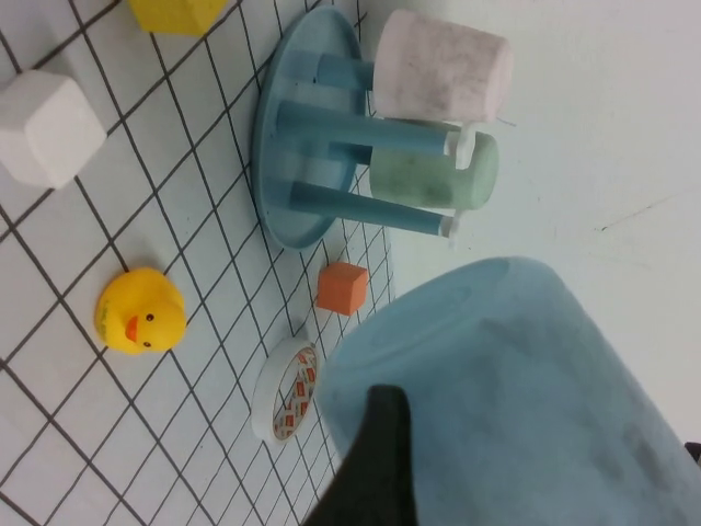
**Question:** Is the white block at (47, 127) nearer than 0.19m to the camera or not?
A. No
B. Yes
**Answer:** A.

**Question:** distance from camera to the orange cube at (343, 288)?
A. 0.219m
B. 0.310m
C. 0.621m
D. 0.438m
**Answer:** C.

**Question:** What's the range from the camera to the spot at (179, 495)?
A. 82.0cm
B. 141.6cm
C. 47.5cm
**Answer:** C.

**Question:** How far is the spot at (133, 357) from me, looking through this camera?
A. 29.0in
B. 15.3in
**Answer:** B.

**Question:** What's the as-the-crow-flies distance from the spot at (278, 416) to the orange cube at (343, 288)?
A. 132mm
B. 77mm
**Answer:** A.

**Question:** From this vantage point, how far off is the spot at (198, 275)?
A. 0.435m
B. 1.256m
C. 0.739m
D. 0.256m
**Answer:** A.

